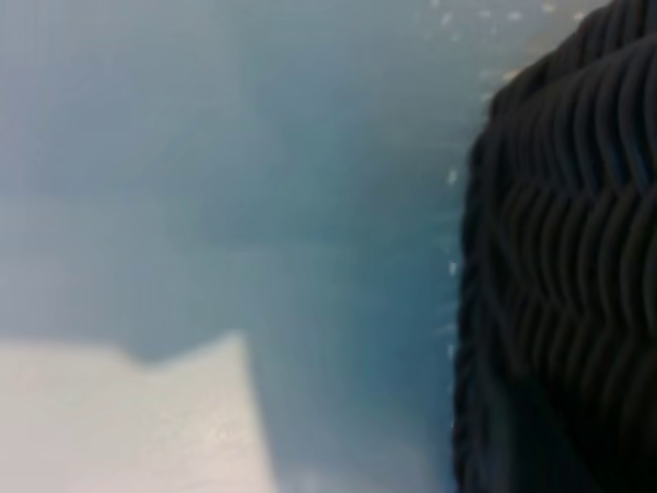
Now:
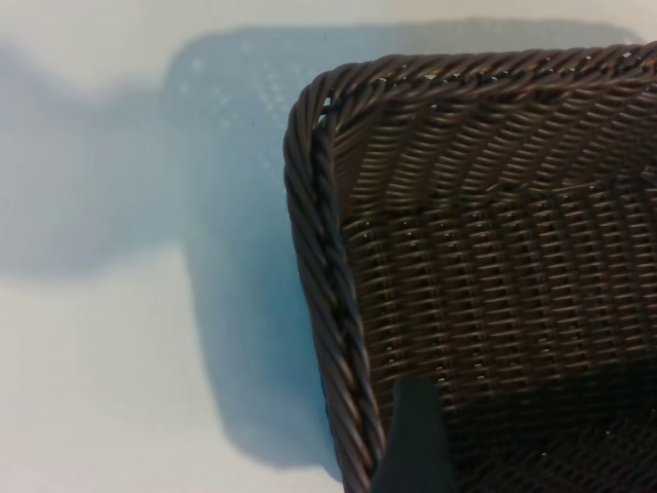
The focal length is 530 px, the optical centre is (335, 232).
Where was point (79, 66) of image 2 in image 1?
out of view
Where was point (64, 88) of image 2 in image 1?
out of view
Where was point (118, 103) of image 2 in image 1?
out of view
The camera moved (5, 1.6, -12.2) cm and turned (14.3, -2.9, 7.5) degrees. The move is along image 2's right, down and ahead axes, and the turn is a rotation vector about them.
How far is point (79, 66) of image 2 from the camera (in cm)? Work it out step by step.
Same point in image 1: out of view, so can't triangulate
Estimated depth: about 18.6 cm
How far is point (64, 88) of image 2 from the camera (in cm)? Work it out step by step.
Same point in image 1: out of view, so can't triangulate
Estimated depth: about 18.4 cm
